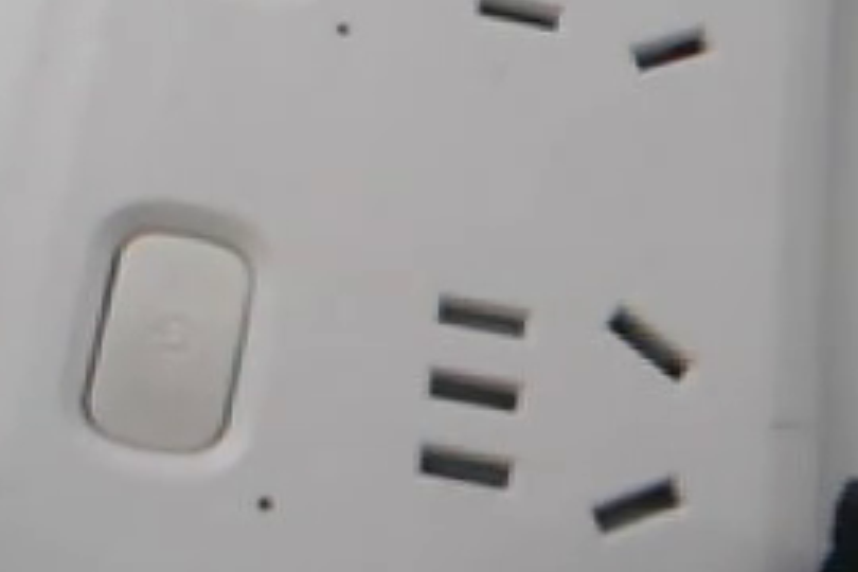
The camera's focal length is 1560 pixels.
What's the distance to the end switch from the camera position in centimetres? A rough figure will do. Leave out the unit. 12
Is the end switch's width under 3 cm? Yes
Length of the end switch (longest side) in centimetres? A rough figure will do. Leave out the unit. 2
